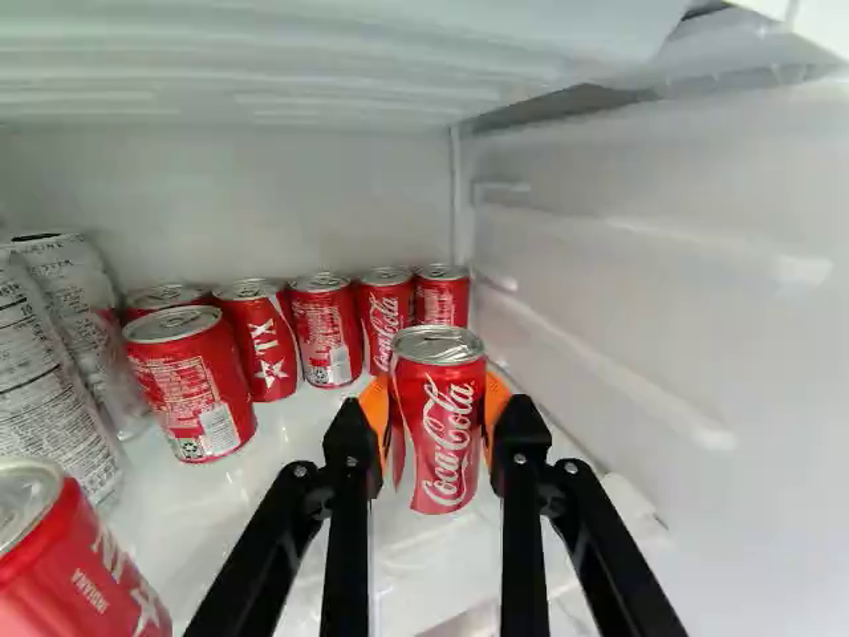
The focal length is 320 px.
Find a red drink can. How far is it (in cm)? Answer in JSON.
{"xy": [328, 331], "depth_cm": 27.8}
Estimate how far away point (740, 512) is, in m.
0.151
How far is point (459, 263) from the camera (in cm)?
36.0
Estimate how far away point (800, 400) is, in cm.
12.4
